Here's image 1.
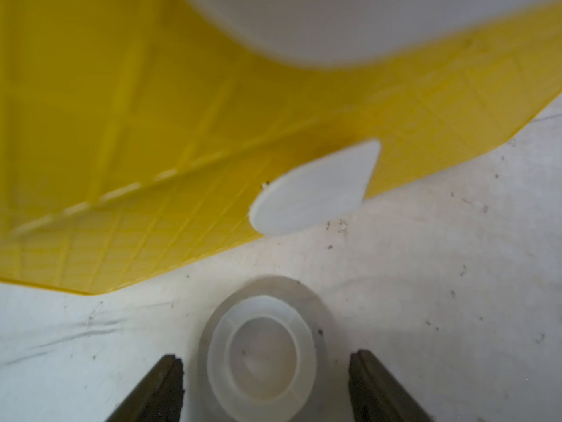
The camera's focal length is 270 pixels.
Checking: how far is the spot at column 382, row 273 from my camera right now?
Somewhere near 0.113 m.
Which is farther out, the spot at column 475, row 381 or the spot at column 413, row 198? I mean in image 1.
The spot at column 413, row 198 is more distant.
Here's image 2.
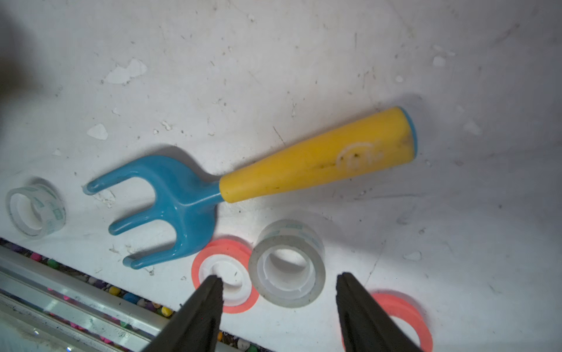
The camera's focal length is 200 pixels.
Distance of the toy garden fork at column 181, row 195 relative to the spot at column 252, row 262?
Around 0.058 m, point to point.
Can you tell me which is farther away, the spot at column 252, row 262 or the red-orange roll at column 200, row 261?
The red-orange roll at column 200, row 261.
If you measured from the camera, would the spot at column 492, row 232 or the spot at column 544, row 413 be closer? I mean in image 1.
Going with the spot at column 544, row 413.
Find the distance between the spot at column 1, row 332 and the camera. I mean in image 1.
It's about 0.111 m away.
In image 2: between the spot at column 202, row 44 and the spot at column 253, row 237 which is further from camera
Farther: the spot at column 253, row 237
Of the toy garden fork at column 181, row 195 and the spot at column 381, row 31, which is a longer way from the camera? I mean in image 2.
I think the toy garden fork at column 181, row 195.
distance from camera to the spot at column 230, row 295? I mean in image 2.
Roughly 0.149 m.
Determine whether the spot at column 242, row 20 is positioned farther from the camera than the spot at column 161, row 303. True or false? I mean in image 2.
false
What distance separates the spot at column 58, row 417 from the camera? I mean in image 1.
About 0.098 m from the camera.
